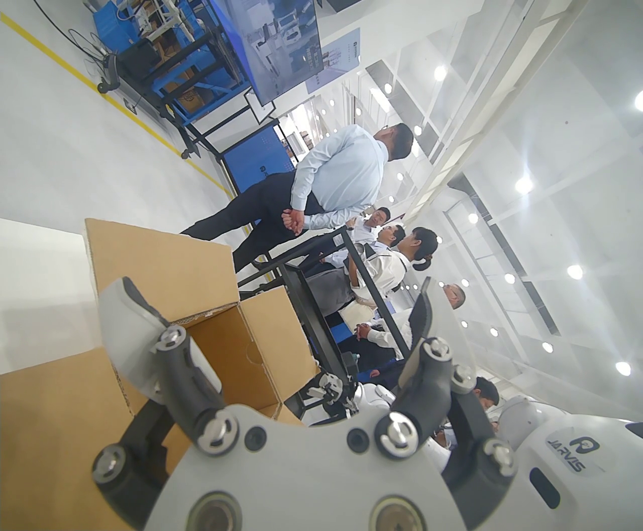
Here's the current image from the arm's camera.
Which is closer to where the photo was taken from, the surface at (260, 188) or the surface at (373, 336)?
surface at (260, 188)

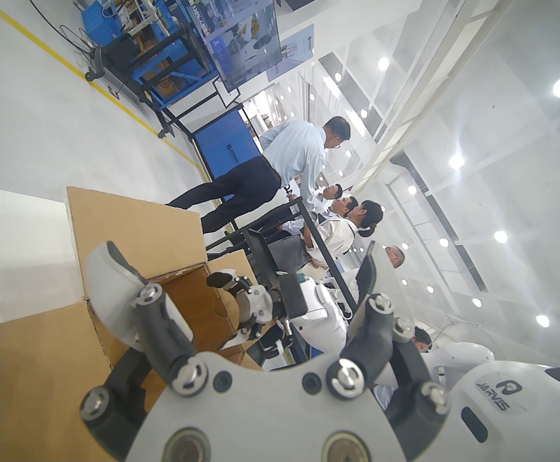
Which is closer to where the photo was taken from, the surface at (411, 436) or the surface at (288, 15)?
surface at (411, 436)

